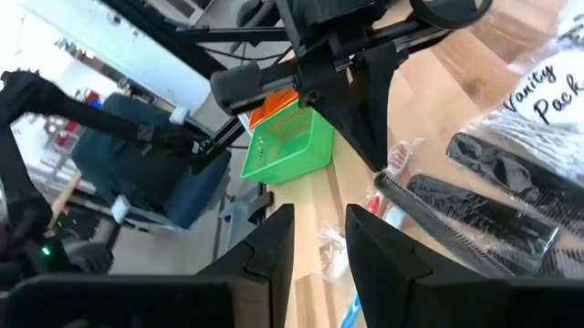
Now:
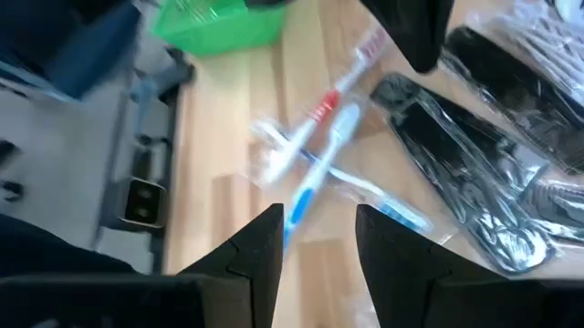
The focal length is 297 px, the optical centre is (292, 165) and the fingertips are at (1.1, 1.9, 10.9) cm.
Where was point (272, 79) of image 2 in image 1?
[330, 193]
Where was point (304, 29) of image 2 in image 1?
[347, 153]
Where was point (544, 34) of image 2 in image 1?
[523, 130]
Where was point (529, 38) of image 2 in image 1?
[515, 135]
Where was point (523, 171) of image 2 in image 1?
[540, 239]
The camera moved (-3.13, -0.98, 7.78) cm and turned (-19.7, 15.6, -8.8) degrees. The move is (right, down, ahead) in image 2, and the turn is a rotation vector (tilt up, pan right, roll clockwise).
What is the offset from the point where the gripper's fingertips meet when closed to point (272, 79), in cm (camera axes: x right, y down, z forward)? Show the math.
In image 1: (330, 193)
Lens distortion: small
Without the rotation = (330, 193) rotated by (19.7, -15.6, 8.8) degrees = (251, 88)
Disparity in x = 251 - 272 = -21 px
Pixels from centre = 251 - 292 = -41 px
Depth = (focal length * move right - pixels from centre * move ahead) / disparity = (297 * (-3.13) - (-41) * 7.78) / (-21) = (-929.61 - (-318.98)) / (-21) = -610.63 / (-21) = 29.1 cm
Right of the camera = (x - centre x) * depth / focal length = (272 - 292) * 29.1 / 297 = -2.0 cm
Down from the camera = (y - centre y) * depth / focal length = (79 - 165) * 29.1 / 297 = -8.4 cm
Offset = (right, down, depth) - fingertips = (-2.0, -8.4, 29.1) - (1.1, 1.9, 10.9) = (-3.1, -10.3, 18.2) cm
Between the fingers? no
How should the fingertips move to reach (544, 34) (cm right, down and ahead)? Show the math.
In image 1: (523, 130)
Lens distortion: small
Without the rotation = (523, 130) rotated by (19.7, -15.6, 8.8) degrees = (435, 61)
Disparity in x = 435 - 544 = -109 px
Pixels from centre = 435 - 292 = 143 px
Depth = (focal length * move right - pixels from centre * move ahead) / disparity = (297 * (-3.13) - 143 * 7.78) / (-109) = (-929.61 - 1112.54) / (-109) = -2042.15 / (-109) = 18.7 cm
Right of the camera ~ 16.0 cm
Down from the camera ~ -8.4 cm
Offset = (right, down, depth) - fingertips = (16.0, -8.4, 18.7) - (1.1, 1.9, 10.9) = (14.9, -10.3, 7.8) cm
Between the fingers? no
